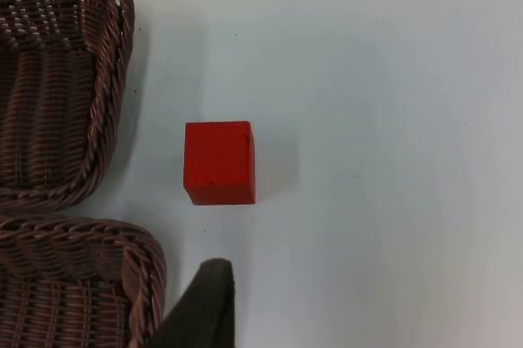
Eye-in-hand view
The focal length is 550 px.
width of the red cube at (219,161)? Answer in centimetres. A rough figure will do. Spell it out.
Five centimetres
